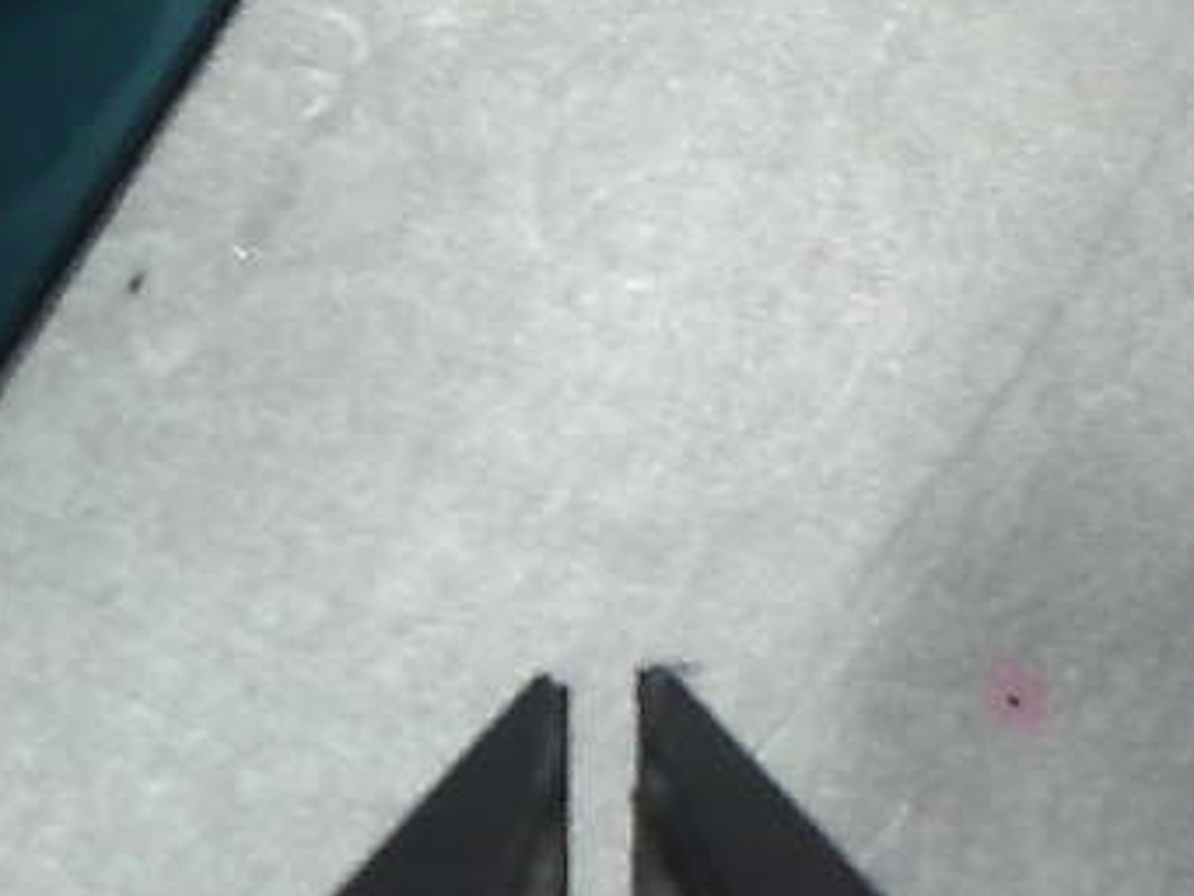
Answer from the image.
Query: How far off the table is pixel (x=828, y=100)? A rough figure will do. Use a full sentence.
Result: Pixel (x=828, y=100) is 0 mm above the table.
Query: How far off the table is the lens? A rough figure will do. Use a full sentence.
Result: The camera is 248 mm above the table.
